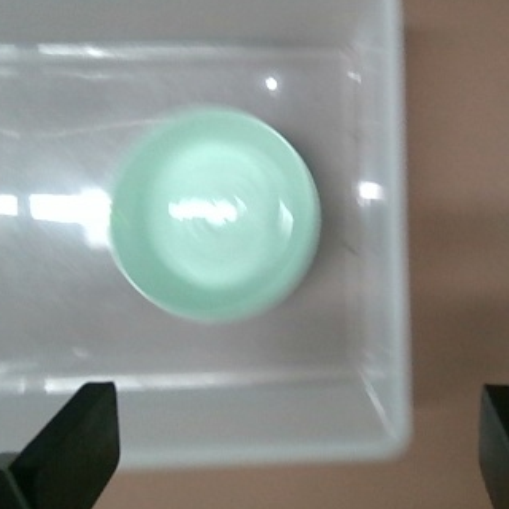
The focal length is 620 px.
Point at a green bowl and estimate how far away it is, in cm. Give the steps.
Pixel: (213, 213)
Opposite edges: (215, 108), (215, 320)
Size in pixels = 320 - 108 = 212 px
True size: about 12.6 cm
Distance from the camera = focal length * true size / size in pixels = 620 * 12.6 / 212 = 36.8 cm
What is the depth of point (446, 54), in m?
0.409
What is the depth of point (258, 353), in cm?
39.3
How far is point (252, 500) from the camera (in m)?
0.388
